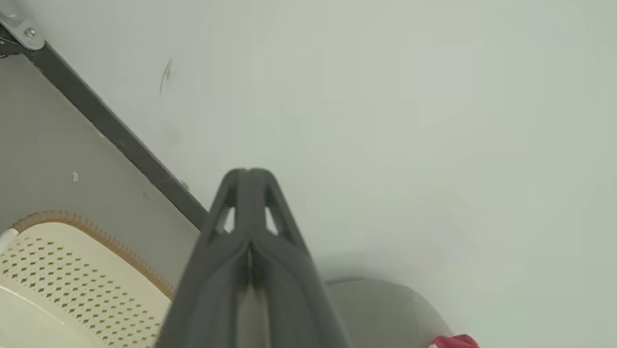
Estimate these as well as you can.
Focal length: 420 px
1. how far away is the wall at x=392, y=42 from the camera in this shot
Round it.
22in
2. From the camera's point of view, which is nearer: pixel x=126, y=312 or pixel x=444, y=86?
pixel x=126, y=312
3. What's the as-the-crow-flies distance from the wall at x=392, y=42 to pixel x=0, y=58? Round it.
22in
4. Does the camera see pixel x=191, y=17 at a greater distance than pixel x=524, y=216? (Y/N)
N
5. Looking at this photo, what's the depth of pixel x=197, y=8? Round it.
21in
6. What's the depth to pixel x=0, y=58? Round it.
21in
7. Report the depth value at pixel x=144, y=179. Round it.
28in
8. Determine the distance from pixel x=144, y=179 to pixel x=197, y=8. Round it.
13in
